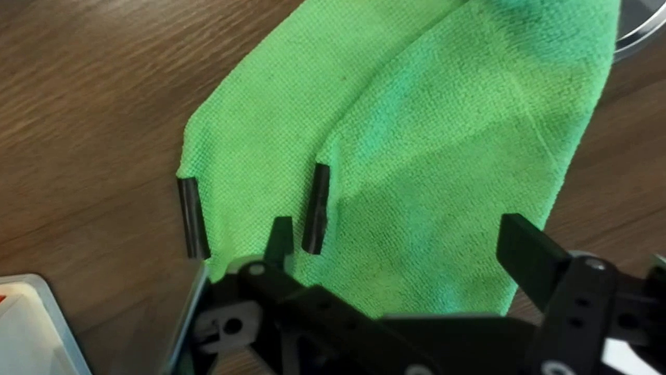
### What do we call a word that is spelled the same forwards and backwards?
It is called a palindrome.

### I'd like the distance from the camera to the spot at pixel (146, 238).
The camera is 21.9 cm from the spot at pixel (146, 238).

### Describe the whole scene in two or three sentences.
A bright green textured cloth with two black strips on its edges lies on a brown wood-grain surface. The black jaws of a gripper reach in from the bottom of the view. Part of a white object with rounded corners shows at the lower left, and a dark object with a shiny rim is partly visible at the upper right.

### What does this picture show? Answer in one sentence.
It shows a black gripper over a green cloth lying on a brown wood-grain surface.

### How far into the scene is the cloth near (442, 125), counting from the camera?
Somewhere near 19.4 cm.

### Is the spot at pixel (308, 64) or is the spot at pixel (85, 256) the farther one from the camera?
The farther one is the spot at pixel (85, 256).

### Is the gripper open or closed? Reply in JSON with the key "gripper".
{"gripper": "open"}

